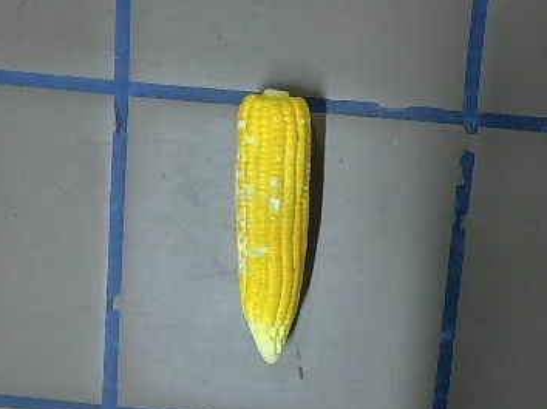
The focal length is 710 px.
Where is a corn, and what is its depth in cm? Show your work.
Pixel: (275, 124)
Edge pixels: (266, 360), (275, 91)
Span in pixels = sqrt((275 - 266)^2 + (360 - 91)^2) = 269 px
True span: about 18.9 cm
Distance from the camera = focal length * true span / span in pixels = 710 * 18.9 / 269 = 49.9 cm
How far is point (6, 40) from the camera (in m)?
0.48
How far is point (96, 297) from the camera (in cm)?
51.2
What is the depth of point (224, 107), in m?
0.49
